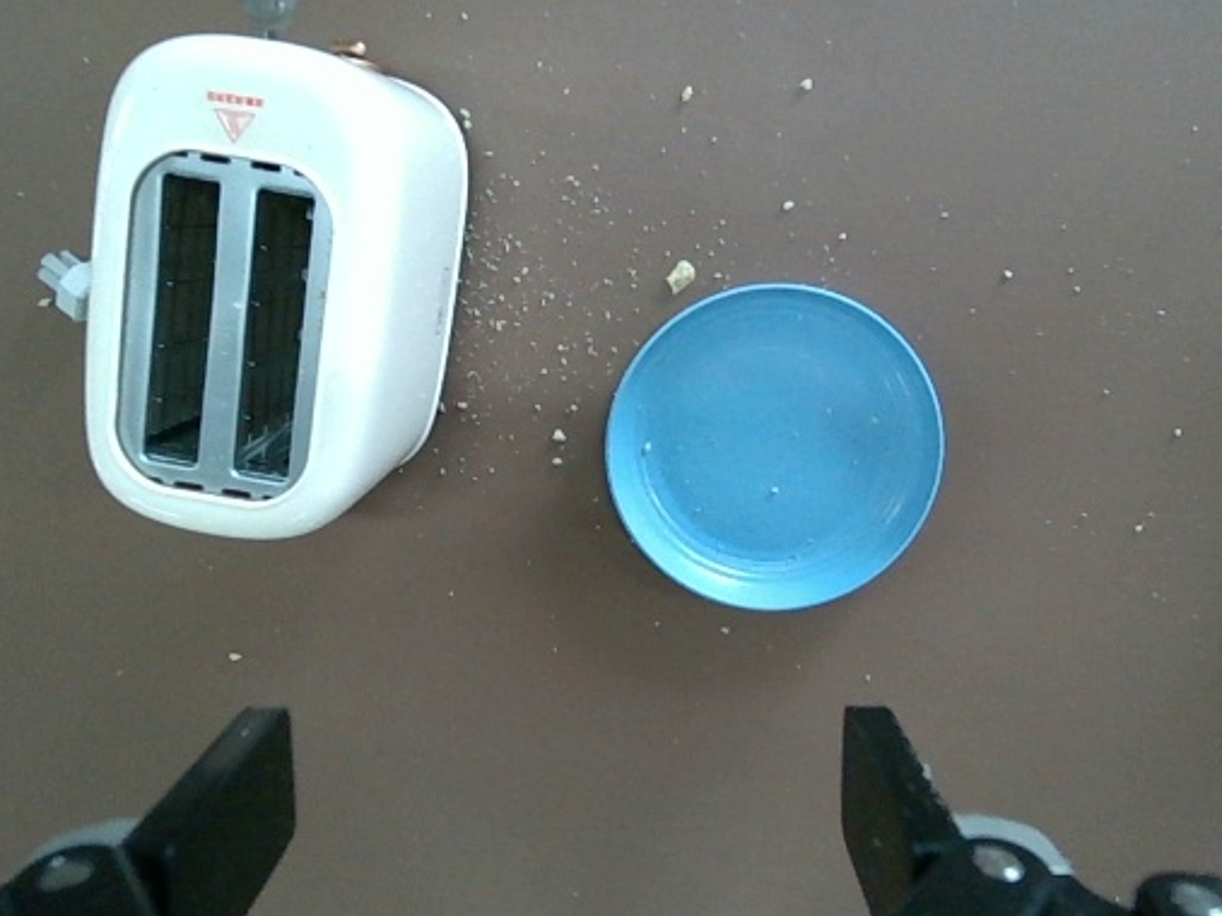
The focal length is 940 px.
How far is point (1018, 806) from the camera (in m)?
0.608
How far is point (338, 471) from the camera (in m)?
0.412
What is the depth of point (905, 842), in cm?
11.4
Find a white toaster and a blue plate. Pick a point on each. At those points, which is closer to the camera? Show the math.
White toaster: at (280, 220), depth ≈ 41.4 cm
Blue plate: at (774, 435), depth ≈ 56.2 cm
Comparison: 41.4 < 56.2
Answer: white toaster
